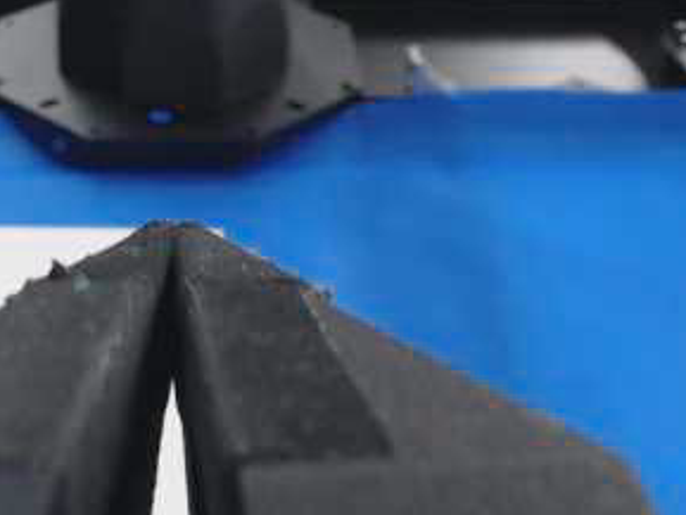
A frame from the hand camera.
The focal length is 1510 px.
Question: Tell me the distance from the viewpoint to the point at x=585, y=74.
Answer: Approx. 34.2 inches.

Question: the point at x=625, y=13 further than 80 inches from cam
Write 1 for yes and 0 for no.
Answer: 0

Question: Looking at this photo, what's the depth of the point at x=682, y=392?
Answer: Approx. 4.4 inches.

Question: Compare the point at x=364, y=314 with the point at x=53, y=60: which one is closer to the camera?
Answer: The point at x=364, y=314.

